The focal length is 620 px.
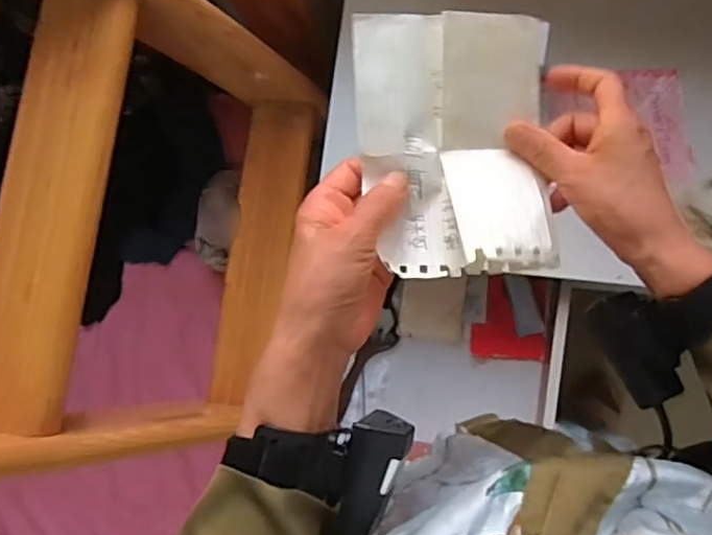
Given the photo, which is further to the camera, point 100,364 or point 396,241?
point 100,364

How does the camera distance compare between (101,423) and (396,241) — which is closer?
(396,241)

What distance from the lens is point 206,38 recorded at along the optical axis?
59.8 centimetres

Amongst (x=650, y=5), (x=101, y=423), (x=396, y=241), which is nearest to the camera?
(x=396, y=241)

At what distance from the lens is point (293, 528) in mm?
344

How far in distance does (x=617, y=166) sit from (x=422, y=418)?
1.553 feet

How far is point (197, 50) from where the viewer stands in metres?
0.631

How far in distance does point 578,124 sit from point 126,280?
76.7cm

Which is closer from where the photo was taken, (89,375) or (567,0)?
(567,0)

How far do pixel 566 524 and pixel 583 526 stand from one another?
0.052ft

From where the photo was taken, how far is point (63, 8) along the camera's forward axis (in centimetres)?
54.0

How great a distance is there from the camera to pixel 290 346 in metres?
0.358

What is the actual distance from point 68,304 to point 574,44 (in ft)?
1.967

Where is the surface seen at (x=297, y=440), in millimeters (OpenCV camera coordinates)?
(-29, 92, 352)

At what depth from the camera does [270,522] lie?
342 millimetres

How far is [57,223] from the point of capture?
1.683 feet

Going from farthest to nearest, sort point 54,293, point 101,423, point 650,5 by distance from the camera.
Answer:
point 101,423, point 650,5, point 54,293

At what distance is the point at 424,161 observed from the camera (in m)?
0.393

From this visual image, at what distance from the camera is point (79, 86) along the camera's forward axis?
1.702ft

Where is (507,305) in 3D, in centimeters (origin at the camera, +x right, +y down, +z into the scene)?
(18.3, 4.4, 72.5)

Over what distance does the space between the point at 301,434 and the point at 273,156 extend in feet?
1.495

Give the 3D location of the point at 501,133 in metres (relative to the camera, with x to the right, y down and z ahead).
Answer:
(0.097, -0.088, 0.395)

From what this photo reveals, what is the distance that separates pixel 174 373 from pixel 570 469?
764mm
